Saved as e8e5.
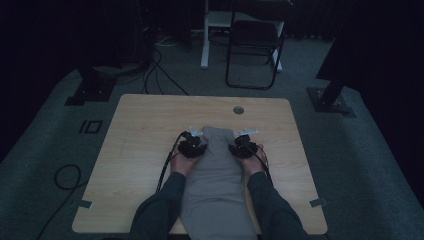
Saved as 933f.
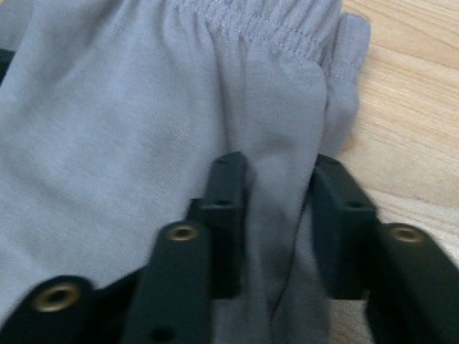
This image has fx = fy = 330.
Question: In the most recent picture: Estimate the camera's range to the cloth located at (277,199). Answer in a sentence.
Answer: The range from the camera to the cloth located at (277,199) is 91 millimetres.

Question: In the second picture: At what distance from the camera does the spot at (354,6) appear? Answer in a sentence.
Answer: The spot at (354,6) has a depth from the camera of 150 millimetres.

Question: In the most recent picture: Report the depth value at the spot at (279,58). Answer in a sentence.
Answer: The camera is separated from the spot at (279,58) by 120 millimetres.

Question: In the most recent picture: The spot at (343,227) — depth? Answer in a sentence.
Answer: By my estimate, the spot at (343,227) is 72 millimetres from the camera.

